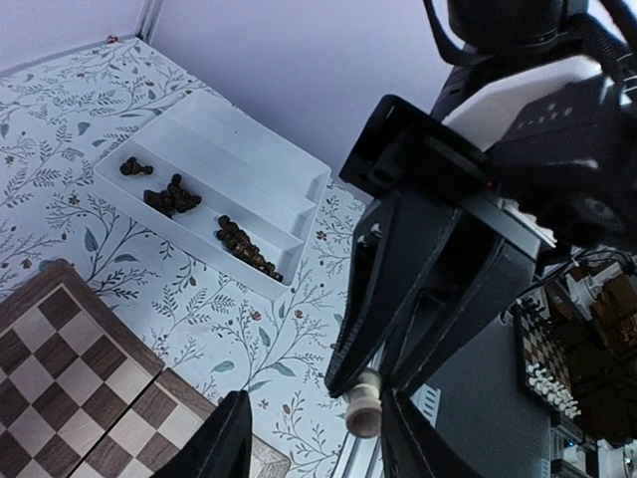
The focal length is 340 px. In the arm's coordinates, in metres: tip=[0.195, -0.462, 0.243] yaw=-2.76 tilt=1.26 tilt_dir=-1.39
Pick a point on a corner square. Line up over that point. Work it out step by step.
Corner square: at (58, 308)
Where the gripper would land: (177, 449)
Offset right in the image: about -0.135 m
Offset up in the image: about 0.084 m
Image right, in the arm's axes = (cos(yaw), sin(yaw)) = (cos(-2.76), sin(-2.76)) = (-0.928, -0.372)
Image up, in the arm's axes = (-sin(yaw), cos(yaw)) = (0.372, -0.928)
Move = offset right * image right + offset up * image up = -0.135 * (-0.928, -0.372) + 0.084 * (0.372, -0.928) = (0.157, -0.028) m
New position = tip + move = (0.195, -0.462) + (0.157, -0.028) = (0.352, -0.490) m
Distance to move = sqrt(0.157^2 + (-0.028)^2) = 0.159 m
Lined up already (within 0.02 m)? 0.159 >= 0.02, so no
